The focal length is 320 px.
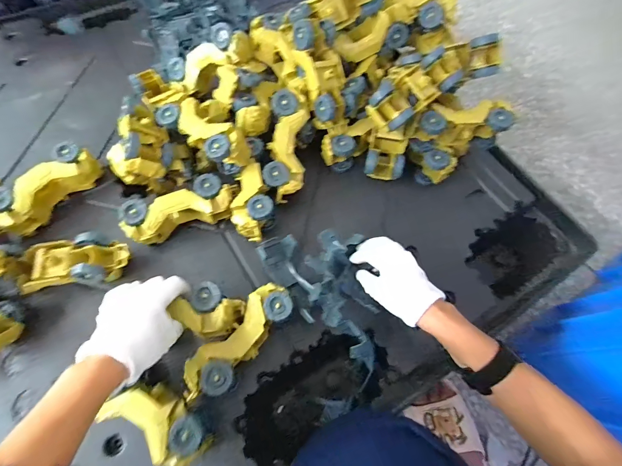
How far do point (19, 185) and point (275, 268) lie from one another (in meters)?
0.40

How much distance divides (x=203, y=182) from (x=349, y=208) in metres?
0.24

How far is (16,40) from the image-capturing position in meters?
0.66

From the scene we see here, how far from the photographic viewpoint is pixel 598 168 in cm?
68.7

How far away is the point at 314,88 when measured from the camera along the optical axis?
506 millimetres

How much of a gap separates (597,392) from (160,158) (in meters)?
0.67

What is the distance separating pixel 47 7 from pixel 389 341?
975 mm

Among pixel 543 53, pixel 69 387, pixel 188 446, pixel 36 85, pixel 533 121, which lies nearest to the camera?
pixel 69 387

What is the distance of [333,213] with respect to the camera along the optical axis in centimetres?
54.4

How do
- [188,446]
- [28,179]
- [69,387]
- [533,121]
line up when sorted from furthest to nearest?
[533,121], [28,179], [188,446], [69,387]

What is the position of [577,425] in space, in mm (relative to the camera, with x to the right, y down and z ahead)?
(256, 186, 306)

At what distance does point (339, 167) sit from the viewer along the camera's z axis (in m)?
0.57

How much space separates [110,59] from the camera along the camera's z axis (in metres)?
0.68

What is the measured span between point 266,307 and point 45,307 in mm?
325

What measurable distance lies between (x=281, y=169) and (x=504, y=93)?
0.74 meters

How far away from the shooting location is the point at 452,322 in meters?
0.37

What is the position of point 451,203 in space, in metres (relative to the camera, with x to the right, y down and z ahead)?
(0.252, -0.053, 0.569)

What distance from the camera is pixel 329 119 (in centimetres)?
50.8

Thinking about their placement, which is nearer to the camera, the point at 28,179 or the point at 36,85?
the point at 28,179

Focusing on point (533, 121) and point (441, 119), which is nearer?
point (441, 119)

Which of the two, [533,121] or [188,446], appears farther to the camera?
[533,121]

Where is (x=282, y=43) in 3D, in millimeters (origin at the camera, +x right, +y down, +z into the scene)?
(-47, -315, 531)

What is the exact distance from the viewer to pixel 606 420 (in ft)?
1.35
